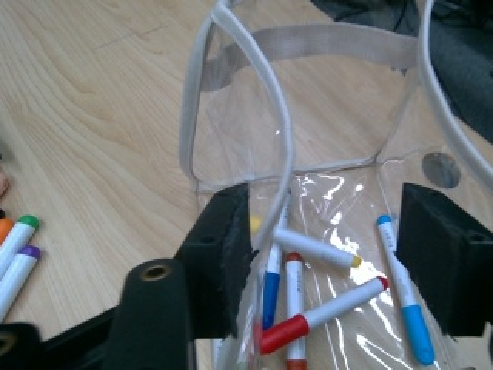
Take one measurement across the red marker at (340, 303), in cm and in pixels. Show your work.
Actual span ≈ 12.2 cm
Edges: (261, 345), (385, 280)
Apparent span = sqrt((385 - 261)^2 + (345 - 280)^2) = 140 px
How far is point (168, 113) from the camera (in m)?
0.384
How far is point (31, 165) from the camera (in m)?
0.333
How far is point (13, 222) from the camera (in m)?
0.295
